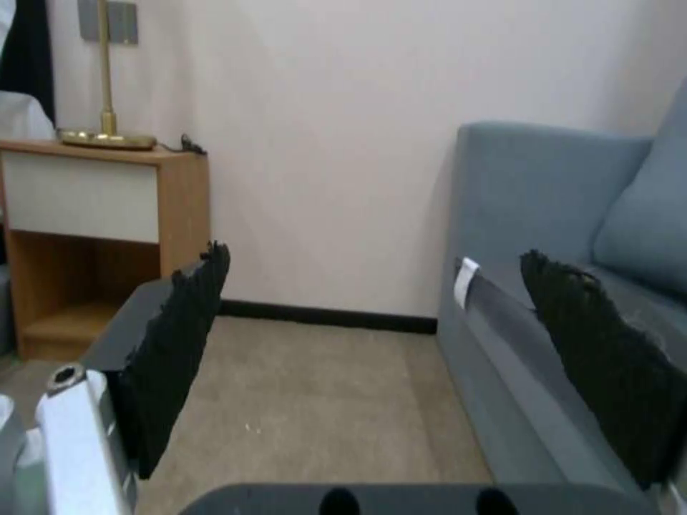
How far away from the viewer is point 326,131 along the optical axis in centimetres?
115.9

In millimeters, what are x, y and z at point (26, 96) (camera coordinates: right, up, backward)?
(-945, 360, -1032)

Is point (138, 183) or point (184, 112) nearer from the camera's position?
point (138, 183)

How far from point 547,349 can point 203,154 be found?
3.270 feet

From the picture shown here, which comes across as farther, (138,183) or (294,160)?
(294,160)

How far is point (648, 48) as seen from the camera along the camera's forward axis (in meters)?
1.116

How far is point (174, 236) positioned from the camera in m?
0.934

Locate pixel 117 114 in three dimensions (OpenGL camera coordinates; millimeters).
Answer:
(-749, 354, -1141)

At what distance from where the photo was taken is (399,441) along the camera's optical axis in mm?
812

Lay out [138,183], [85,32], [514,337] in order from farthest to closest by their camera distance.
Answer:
[85,32], [138,183], [514,337]

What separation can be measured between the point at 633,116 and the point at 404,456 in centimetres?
113.8

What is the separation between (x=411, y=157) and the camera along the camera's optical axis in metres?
1.174

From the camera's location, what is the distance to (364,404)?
912 millimetres

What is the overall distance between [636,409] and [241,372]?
0.993 metres

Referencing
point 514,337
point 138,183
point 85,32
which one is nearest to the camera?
point 514,337

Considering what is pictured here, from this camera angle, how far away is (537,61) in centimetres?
112.5

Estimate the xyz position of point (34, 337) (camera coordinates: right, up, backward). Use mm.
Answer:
(-817, -160, -912)

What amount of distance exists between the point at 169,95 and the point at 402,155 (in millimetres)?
785

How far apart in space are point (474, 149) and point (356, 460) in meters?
0.735

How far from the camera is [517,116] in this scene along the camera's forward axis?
1.153m

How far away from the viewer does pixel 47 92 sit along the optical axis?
3.602 ft

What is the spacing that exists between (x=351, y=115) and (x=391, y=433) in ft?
2.452
